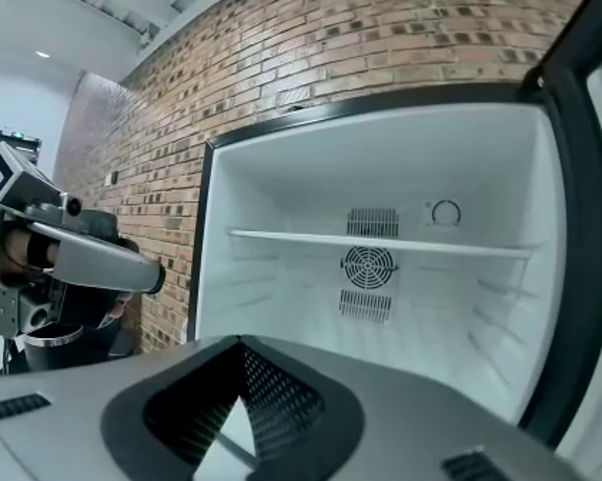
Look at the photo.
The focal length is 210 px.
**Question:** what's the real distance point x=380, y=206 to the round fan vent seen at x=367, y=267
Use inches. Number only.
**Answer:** 4

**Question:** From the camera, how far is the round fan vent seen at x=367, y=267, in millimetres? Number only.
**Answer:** 381

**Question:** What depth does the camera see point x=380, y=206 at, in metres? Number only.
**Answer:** 0.39

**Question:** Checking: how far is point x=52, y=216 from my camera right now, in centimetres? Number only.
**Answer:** 11

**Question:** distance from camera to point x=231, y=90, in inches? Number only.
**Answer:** 28

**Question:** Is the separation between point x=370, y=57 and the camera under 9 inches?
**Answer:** nope

